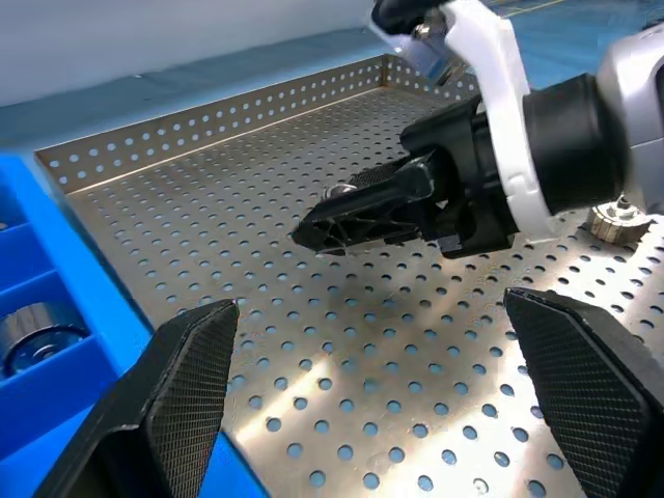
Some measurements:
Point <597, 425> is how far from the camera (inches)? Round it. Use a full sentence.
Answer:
Point <597, 425> lies at roughly 3 inches from the camera.
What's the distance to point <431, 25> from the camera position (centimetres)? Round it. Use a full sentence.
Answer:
The estimated depth of point <431, 25> from the camera is 16 centimetres.
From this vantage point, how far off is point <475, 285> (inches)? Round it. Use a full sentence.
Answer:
Point <475, 285> appears at a camera distance of 10 inches.
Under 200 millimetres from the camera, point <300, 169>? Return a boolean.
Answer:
False
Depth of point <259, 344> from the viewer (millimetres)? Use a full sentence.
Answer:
From the viewpoint of this photo, point <259, 344> is 217 millimetres away.
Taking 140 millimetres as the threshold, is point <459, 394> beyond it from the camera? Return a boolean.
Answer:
True
